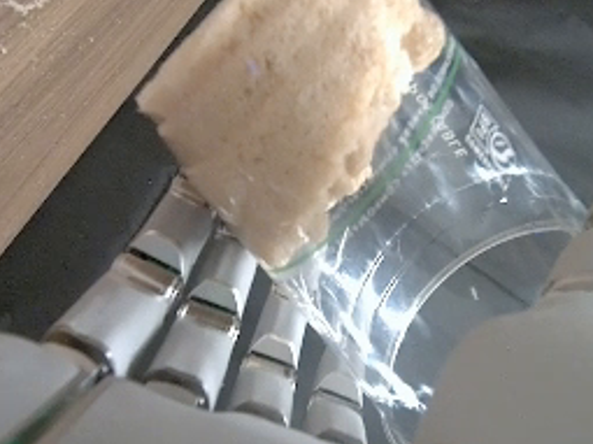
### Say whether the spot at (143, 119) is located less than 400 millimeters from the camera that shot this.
no

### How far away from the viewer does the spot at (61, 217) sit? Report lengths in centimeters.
approx. 53.3 centimeters

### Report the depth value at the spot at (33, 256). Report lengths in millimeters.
approx. 516 millimeters

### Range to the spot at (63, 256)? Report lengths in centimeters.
approx. 52.3 centimeters

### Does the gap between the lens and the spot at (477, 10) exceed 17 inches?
yes

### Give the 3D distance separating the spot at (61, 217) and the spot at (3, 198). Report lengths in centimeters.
approx. 8.4 centimeters

